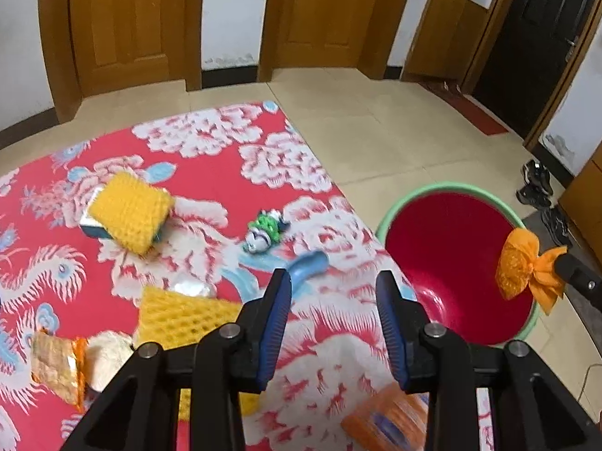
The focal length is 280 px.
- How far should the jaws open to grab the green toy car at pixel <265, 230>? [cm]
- 2.8 cm.
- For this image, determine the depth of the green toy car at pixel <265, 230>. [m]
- 0.229 m.
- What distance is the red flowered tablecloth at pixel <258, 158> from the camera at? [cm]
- 31.6 cm.
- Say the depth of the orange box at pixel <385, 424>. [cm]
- 13.0 cm.
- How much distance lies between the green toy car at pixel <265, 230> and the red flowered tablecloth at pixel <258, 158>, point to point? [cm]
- 11.9 cm.
